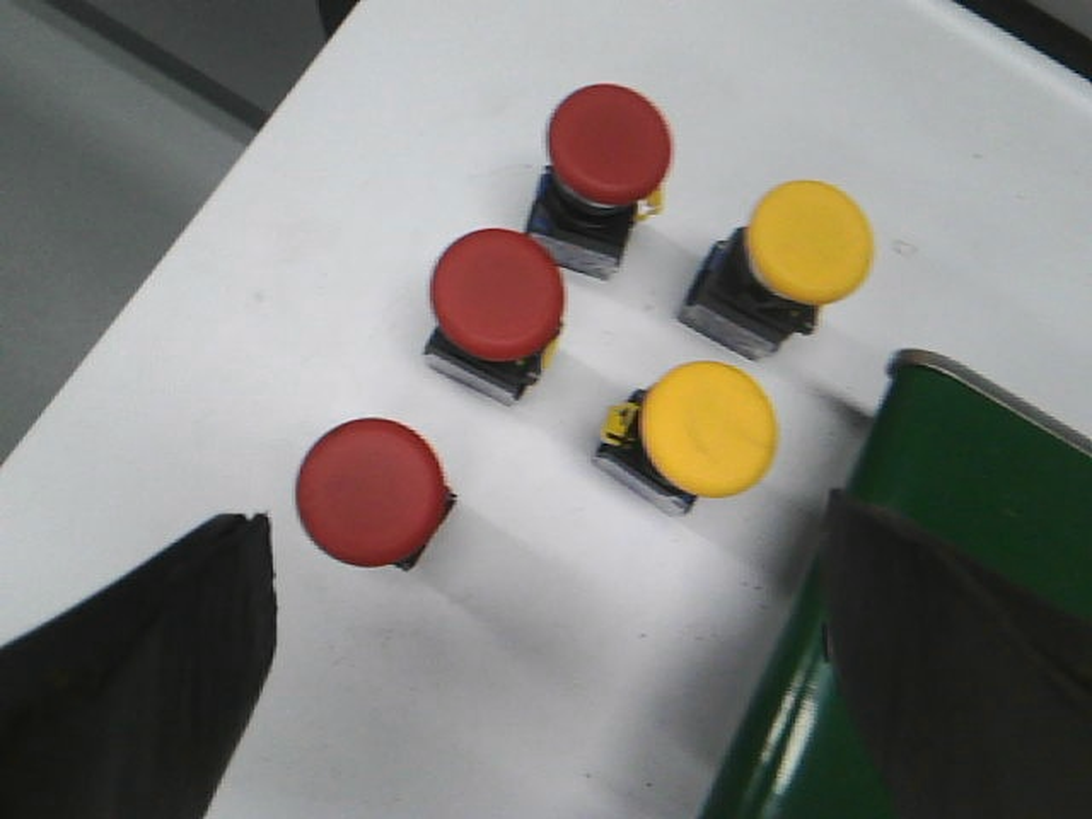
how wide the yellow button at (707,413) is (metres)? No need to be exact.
0.04
